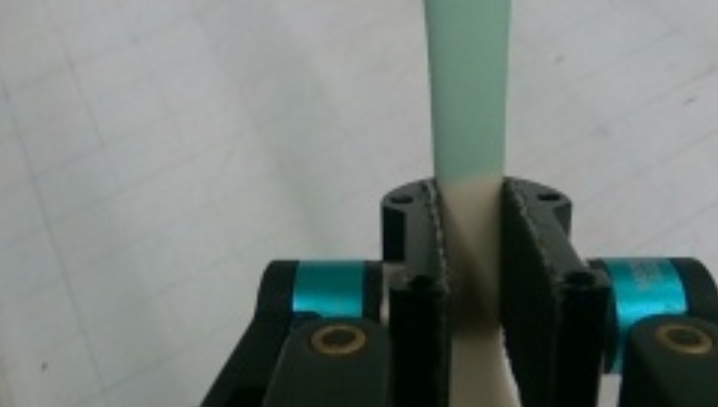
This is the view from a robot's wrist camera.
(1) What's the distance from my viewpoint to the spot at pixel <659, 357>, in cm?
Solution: 6.4 cm
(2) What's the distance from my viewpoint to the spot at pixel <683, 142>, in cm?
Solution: 19.9 cm
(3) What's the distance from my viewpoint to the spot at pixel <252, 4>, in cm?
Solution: 24.6 cm
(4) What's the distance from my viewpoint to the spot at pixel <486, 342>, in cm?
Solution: 10.7 cm
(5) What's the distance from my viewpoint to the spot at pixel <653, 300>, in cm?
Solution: 7.6 cm
